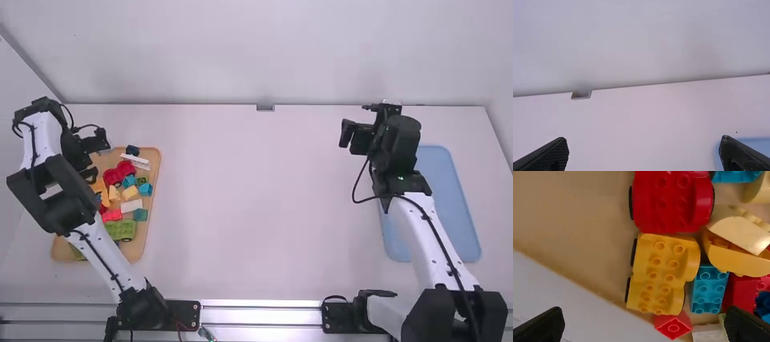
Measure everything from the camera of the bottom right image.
From the fingertips, how far forward (along the gripper axis) is the yellow curved block at (741, 258), in cm? Roughly is fine.
Approx. 6cm.

In which lateral direction, left or right, does the teal brick at (709, 291) sit relative to the gripper?
Right.

How big is the sideways gap from the hand to the yellow curved block at (741, 258), and which way, in cm? Roughly is fine.
8cm right.

How far in the gripper's pointing direction does the teal brick at (709, 291) lie beyond the fingertips, in cm? Roughly is fine.
Approx. 7cm.

